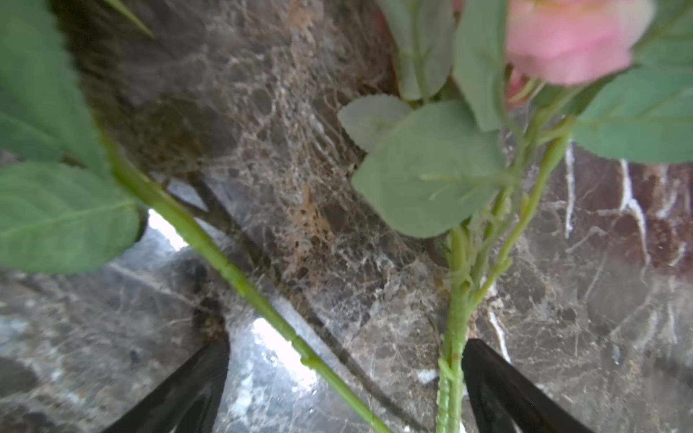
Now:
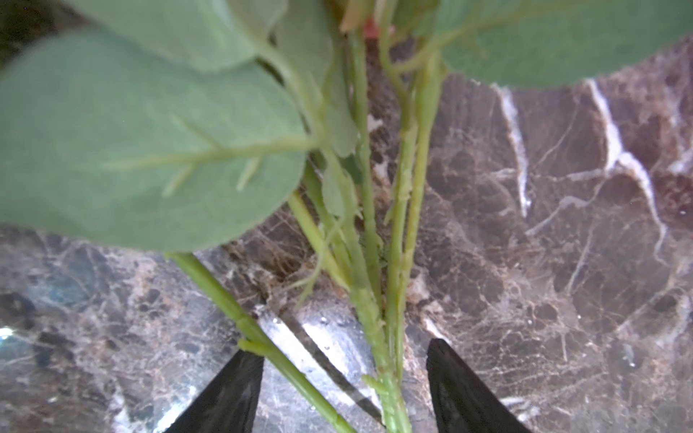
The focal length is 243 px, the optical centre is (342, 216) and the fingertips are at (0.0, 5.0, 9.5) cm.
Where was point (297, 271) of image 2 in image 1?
[412, 264]
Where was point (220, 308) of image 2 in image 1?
[349, 289]
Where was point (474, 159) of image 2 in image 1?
[543, 191]
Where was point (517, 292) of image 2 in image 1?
[553, 296]
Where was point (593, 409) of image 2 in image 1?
[587, 398]
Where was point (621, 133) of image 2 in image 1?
[632, 185]
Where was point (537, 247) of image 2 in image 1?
[571, 262]
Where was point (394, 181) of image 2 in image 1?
[492, 204]
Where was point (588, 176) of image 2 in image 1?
[609, 213]
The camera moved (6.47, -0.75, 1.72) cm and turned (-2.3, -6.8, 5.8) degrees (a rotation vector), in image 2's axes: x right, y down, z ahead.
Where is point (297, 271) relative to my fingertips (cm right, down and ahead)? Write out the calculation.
Same point in image 1: (412, 264)
Lens distortion: small
With the camera's turn undone = (412, 264) rotated by (2.3, 6.8, -5.8) degrees = (448, 247)
Disparity in x = 448 − 297 = 151 px
Pixels from centre = 448 − 342 = 106 px
Depth = (focal length × move right − pixels from centre × move ahead) ÷ disparity = (243 × 6.47 − 106 × 1.72) ÷ 151 = (1572.21 − 182.32) ÷ 151 = 1389.89 ÷ 151 = 9.2 cm
Right of the camera = (x − centre x) × depth ÷ focal length = (297 − 342) × 9.2 ÷ 243 = -1.7 cm
Down from the camera = (y − centre y) × depth ÷ focal length = (271 − 216) × 9.2 ÷ 243 = 2.1 cm
From the fingertips = (right, down, depth) − fingertips = (-1.7, 2.1, 9.2) − (0.0, 5.0, 9.5) = (-1.7, -2.9, -0.3) cm
Is that point where the fingertips would close? no
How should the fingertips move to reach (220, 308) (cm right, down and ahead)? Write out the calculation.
Same point in image 1: (349, 289)
Lens distortion: small
With the camera's turn undone = (349, 289) rotated by (2.3, 6.8, -5.8) degrees = (385, 277)
Disparity in x = 385 − 220 = 165 px
Pixels from centre = 385 − 342 = 43 px
Depth = (focal length × move right − pixels from centre × move ahead) ÷ disparity = (243 × 6.47 − 43 × 1.72) ÷ 165 = (1572.21 − 73.96) ÷ 165 = 1498.25 ÷ 165 = 9.1 cm
Right of the camera ≈ -4.6 cm
Down from the camera ≈ 3.2 cm
From the fingertips = (right, down, depth) − fingertips = (-4.6, 3.2, 9.1) − (0.0, 5.0, 9.5) = (-4.6, -1.8, -0.4) cm
Is that point where the fingertips would close? no
